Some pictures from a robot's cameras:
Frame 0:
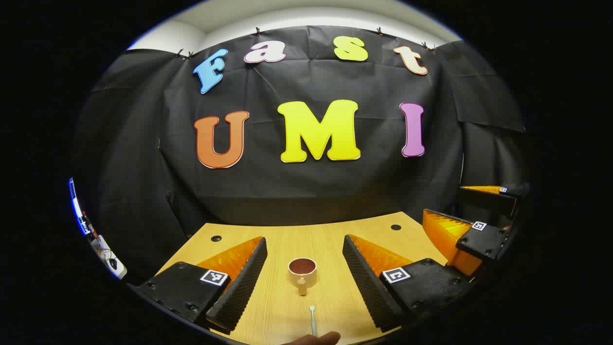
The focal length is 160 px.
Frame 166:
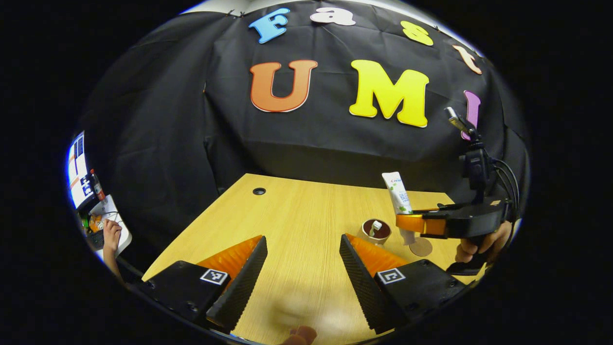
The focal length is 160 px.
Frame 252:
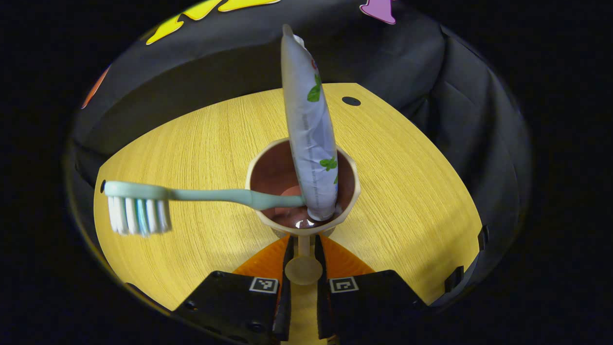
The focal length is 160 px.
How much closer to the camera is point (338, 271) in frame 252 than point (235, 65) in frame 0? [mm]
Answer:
453 mm
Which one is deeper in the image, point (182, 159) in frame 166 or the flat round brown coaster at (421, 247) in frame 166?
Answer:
point (182, 159) in frame 166
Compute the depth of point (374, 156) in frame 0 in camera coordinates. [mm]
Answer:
about 662 mm
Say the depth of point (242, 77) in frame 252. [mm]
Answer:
about 383 mm
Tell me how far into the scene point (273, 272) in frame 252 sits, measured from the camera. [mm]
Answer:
about 77 mm
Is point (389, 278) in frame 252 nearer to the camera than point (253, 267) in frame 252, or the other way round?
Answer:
point (389, 278) in frame 252
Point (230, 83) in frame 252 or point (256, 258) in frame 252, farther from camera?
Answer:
point (230, 83) in frame 252
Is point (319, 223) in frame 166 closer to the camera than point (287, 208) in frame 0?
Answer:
yes
